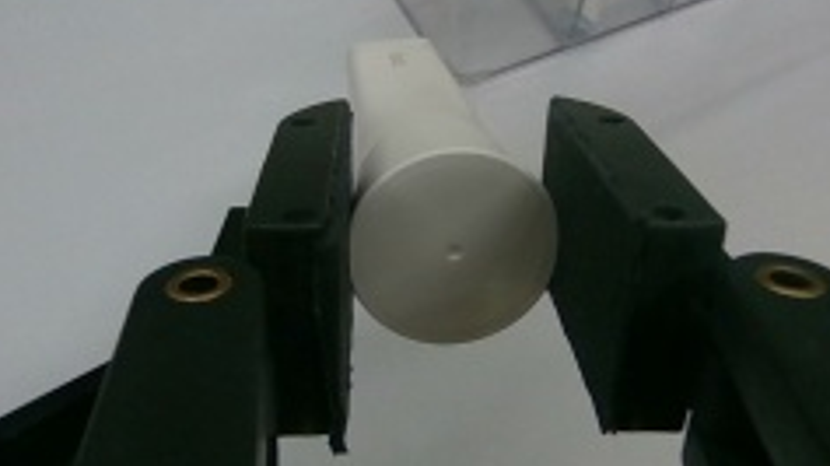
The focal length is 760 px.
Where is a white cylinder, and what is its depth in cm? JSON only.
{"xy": [453, 215], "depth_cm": 9.7}
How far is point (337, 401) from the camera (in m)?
0.085
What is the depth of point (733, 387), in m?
0.073
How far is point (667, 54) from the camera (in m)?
0.262
